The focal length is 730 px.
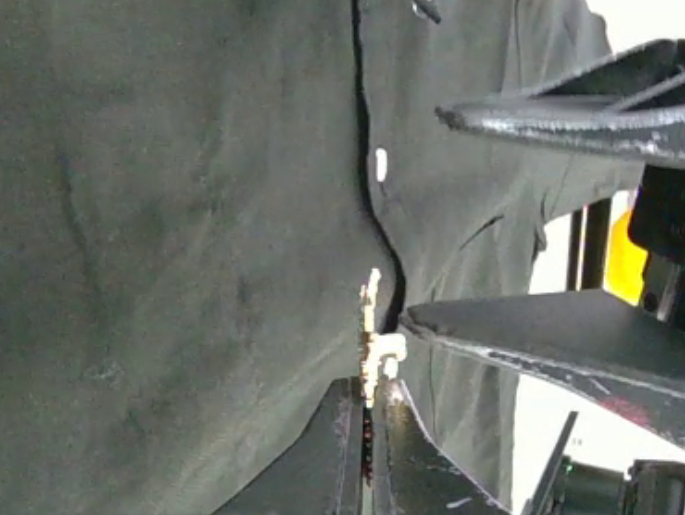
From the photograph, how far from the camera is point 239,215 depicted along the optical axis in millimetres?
194

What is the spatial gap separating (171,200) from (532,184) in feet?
1.09

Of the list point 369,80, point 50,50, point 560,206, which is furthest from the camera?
point 560,206

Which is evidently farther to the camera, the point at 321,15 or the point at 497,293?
the point at 497,293

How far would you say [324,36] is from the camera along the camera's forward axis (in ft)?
0.73

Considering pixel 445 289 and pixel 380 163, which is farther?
pixel 445 289

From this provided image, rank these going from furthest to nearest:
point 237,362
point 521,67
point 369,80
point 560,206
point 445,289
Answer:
point 560,206, point 521,67, point 445,289, point 369,80, point 237,362

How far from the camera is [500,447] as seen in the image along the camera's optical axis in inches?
18.53

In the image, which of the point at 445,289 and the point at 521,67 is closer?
the point at 445,289

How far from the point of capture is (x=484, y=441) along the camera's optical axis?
1.421 feet

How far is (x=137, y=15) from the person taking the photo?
15.6 centimetres

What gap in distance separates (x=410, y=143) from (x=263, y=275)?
10.5 centimetres

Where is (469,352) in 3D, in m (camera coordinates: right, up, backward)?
(0.032, -0.024, -0.180)

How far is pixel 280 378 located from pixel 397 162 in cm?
10.1

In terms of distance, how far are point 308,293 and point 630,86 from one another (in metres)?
0.11

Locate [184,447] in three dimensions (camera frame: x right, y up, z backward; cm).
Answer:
(-4.0, -4.8, -18.3)

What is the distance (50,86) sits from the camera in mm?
138

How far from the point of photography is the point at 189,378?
182mm

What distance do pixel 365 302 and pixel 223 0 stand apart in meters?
0.09

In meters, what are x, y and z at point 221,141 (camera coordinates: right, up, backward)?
(-0.030, 0.029, -0.184)

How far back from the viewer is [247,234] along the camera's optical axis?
19.8 centimetres

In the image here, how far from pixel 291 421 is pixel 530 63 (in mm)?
288

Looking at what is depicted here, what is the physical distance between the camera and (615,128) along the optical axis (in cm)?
15.0
